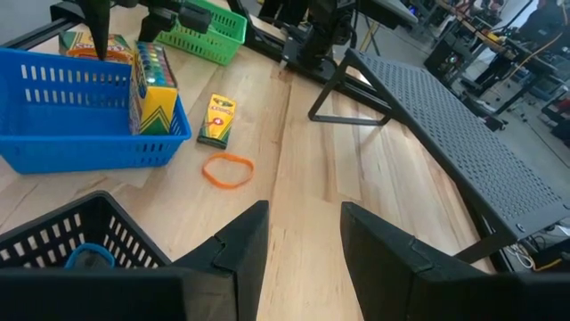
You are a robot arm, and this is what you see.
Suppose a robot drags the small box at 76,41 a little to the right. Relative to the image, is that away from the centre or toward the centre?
Toward the centre
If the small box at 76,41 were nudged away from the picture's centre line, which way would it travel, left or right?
Left
